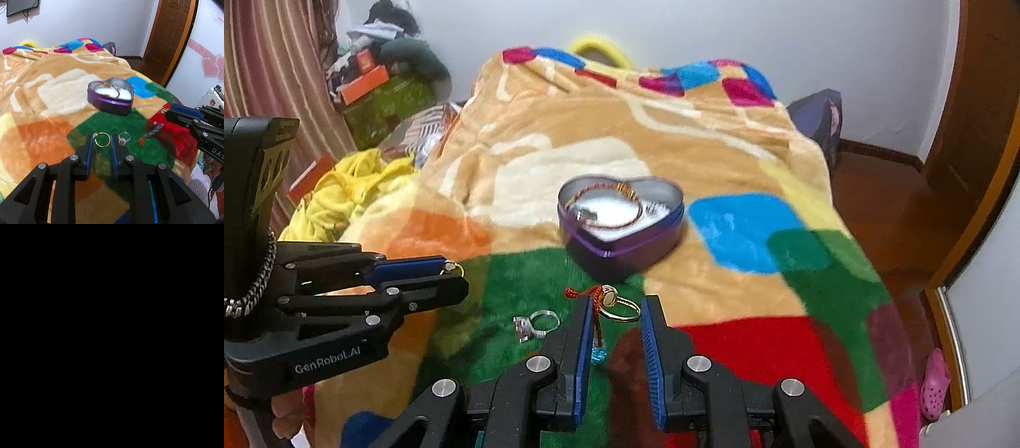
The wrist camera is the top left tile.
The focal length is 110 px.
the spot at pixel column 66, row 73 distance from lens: 11 inches
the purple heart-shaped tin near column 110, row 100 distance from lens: 8 inches
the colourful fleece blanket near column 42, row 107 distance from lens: 7 inches
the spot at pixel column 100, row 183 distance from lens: 4 inches
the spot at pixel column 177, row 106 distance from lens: 6 inches
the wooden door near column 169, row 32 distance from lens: 48 inches
